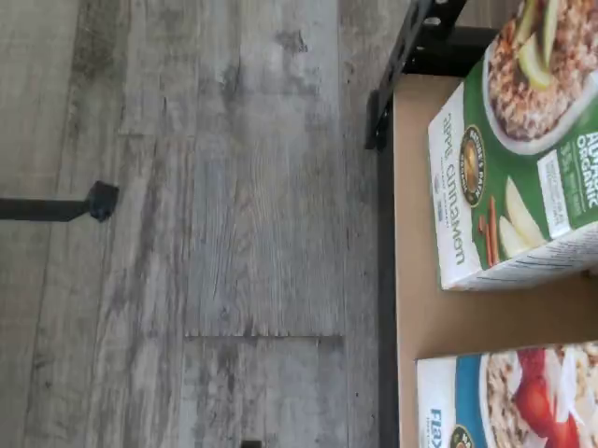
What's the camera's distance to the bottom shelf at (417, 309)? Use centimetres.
39.9
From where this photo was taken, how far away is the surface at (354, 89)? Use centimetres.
53.0
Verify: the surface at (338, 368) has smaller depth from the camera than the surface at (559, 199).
No.
